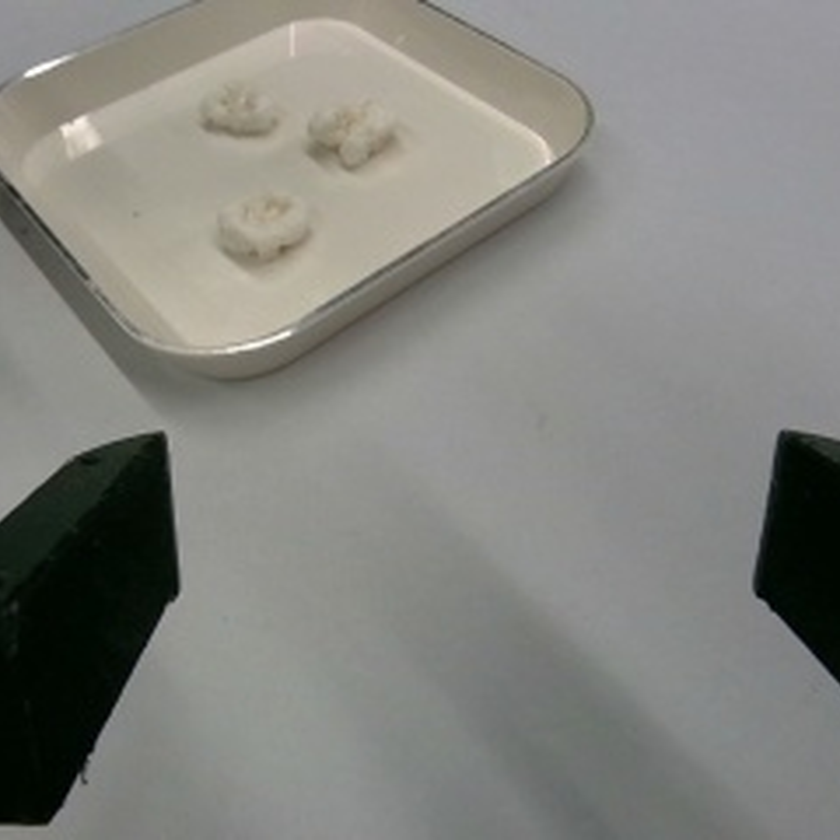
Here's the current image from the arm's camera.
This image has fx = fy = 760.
Q: Please state where the white cauliflower floret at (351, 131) is relative to the camera as three numbers (x, y, z) in cm, using axes x forward, y left, z up.
A: (23.0, 1.4, 8.7)
